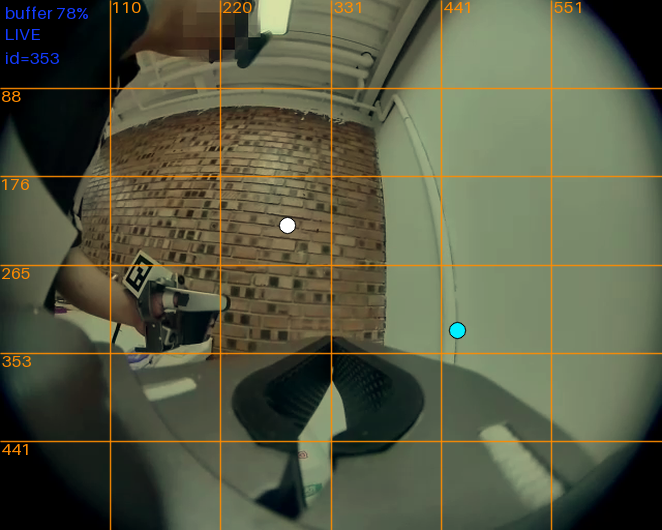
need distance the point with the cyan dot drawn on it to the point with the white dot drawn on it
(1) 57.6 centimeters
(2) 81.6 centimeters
2
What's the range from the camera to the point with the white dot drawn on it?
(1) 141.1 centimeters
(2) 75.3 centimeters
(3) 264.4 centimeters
2
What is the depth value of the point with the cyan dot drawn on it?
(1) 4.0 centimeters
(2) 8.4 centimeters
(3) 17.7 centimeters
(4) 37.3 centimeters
4
